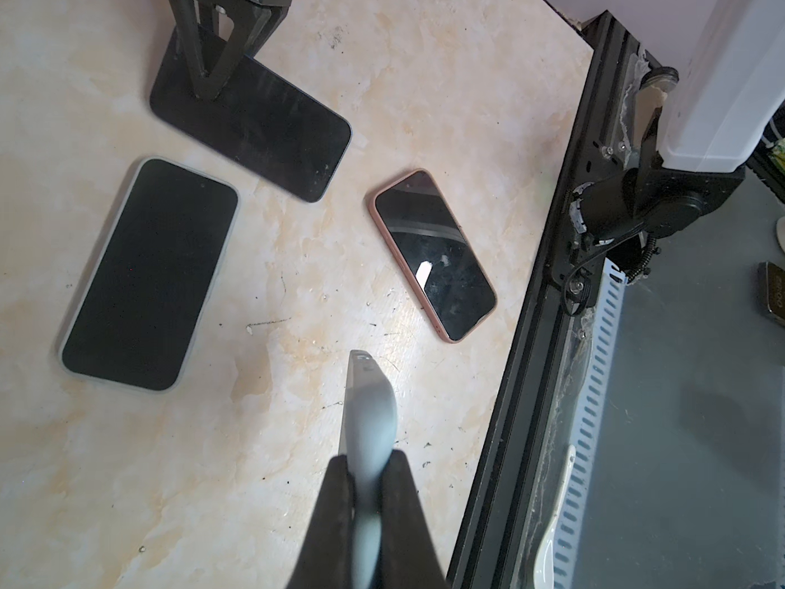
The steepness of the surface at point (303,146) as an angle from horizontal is 1 degree.
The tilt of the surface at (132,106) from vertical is 90 degrees.
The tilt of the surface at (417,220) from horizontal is 3 degrees.
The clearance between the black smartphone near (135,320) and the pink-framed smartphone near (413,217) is 114 mm.
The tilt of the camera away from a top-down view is 28 degrees.
